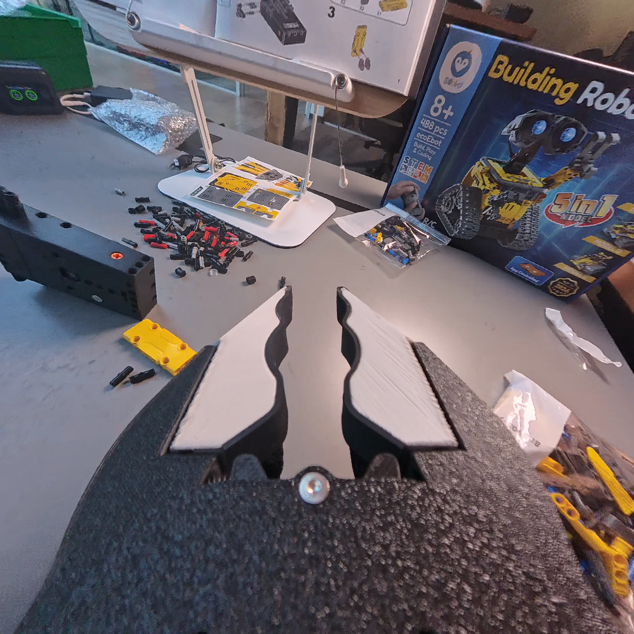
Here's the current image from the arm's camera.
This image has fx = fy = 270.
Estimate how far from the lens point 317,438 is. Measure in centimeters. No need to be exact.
Around 19 cm.
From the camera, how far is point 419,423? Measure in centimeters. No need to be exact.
It's roughly 7 cm from the lens.
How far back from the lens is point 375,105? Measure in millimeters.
Roughly 271 mm.
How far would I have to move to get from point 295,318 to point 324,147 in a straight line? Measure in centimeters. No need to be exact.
approx 306 cm
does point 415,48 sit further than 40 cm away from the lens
no
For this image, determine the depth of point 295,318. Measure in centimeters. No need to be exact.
26 cm, roughly.
